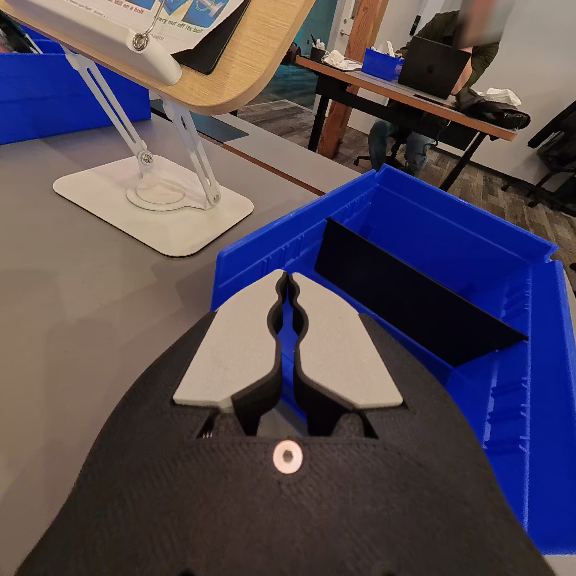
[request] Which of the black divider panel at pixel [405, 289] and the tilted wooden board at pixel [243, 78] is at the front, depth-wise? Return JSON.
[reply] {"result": "tilted wooden board"}
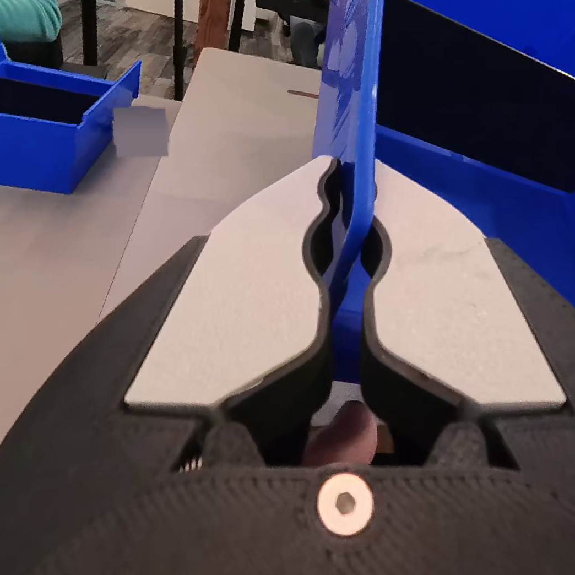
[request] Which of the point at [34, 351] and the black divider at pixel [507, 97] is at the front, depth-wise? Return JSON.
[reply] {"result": "black divider at pixel [507, 97]"}
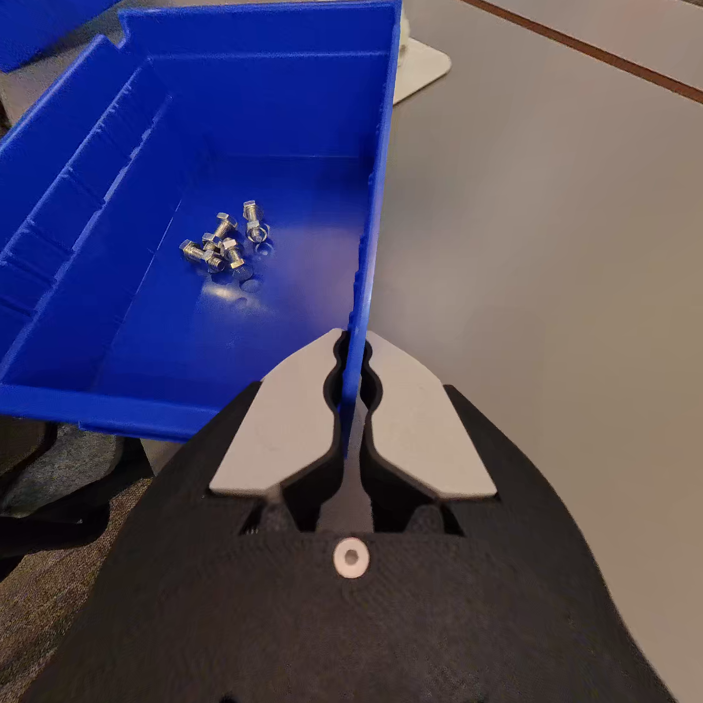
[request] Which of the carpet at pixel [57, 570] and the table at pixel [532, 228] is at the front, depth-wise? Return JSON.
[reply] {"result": "table"}
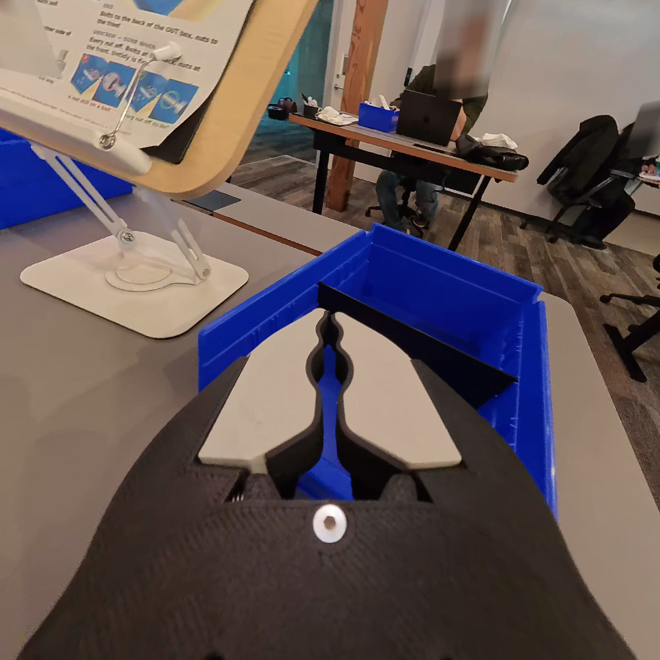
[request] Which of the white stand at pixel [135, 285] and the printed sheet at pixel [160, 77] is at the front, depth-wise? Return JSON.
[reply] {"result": "printed sheet"}
